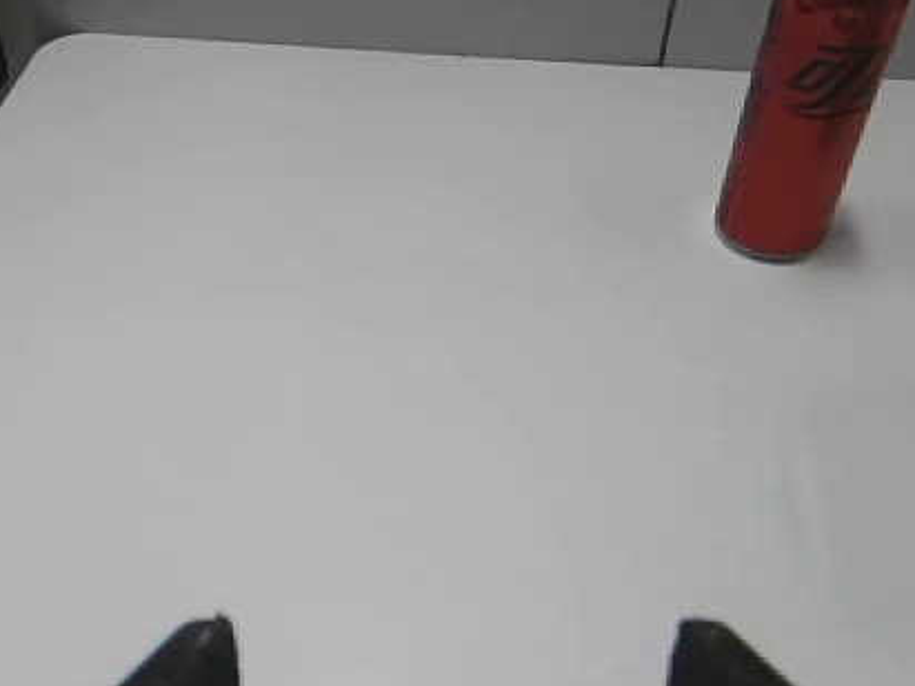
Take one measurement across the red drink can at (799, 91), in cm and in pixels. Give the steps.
Physical span ≈ 5.1 cm
Edges: (754, 77), (866, 114)
Apparent span = sqrt((866 - 754)^2 + (114 - 77)^2) = 118 px
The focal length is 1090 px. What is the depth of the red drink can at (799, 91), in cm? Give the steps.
Distance = focal length * physical span / apparent span = 1090 * 5.1 / 118 = 47.1 cm
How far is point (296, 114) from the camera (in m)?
0.61
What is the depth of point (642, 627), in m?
0.39
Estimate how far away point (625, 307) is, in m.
0.51
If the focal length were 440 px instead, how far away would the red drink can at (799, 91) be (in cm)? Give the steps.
Distance = focal length * physical span / apparent span = 440 * 5.1 / 118 = 19.0 cm
